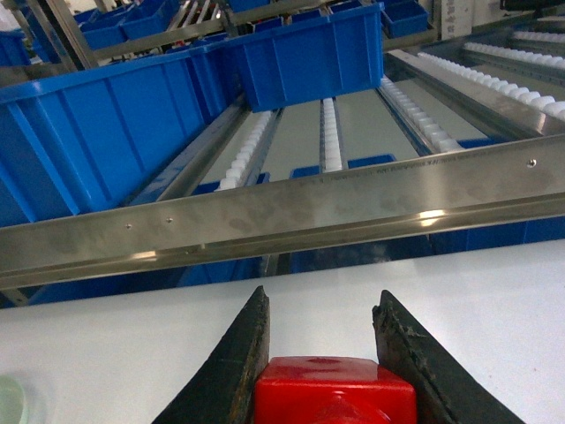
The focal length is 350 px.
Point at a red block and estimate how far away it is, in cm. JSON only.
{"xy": [336, 388], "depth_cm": 7.0}
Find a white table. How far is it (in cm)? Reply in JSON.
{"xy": [440, 292], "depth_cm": 45.1}
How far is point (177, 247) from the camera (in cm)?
46.3
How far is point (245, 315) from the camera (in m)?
0.082
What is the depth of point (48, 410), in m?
0.437
